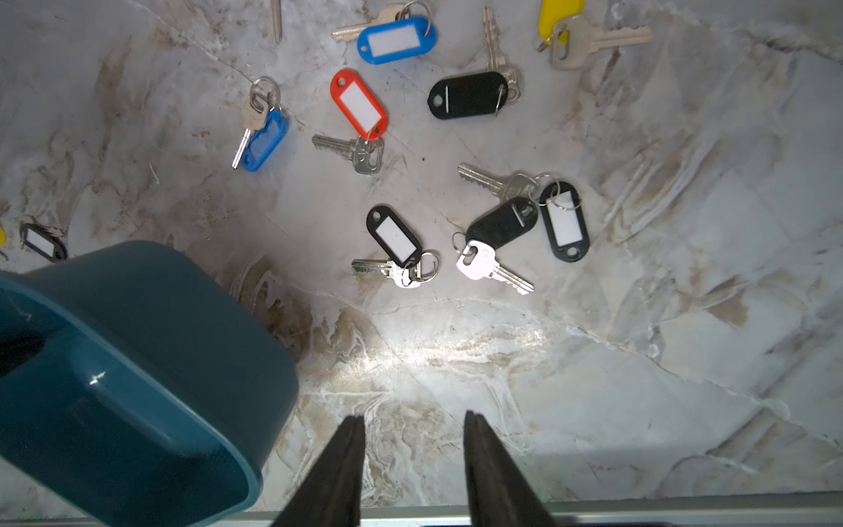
(1) The orange-red tag: how wide? Round it.
Solution: 2cm
(2) How far from the camera would you say the orange-red tag is? Round it.
Solution: 20cm
(3) What is the true length of the orange-red tag, not its size in pixels? Round it.
Solution: 5cm
(4) What's the distance to the blue-tagged key near (268, 138) from the camera position? Round it.
Solution: 21cm
(5) distance from the orange-red tag near (352, 95) to the blue-tagged key near (268, 138)? Round it.
Solution: 7cm
